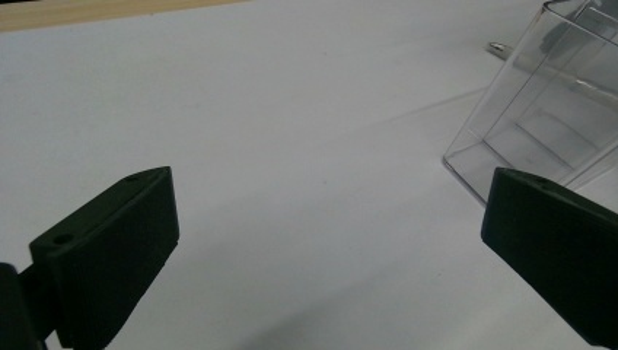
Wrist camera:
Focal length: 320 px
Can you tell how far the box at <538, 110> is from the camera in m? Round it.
0.15 m
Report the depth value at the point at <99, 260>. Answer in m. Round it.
0.06 m
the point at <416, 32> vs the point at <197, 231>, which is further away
the point at <416, 32>
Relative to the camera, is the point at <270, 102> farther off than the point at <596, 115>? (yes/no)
yes
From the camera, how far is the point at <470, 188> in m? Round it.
0.20 m
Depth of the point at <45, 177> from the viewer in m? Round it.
0.17 m
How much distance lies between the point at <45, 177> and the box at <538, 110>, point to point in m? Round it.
0.26 m
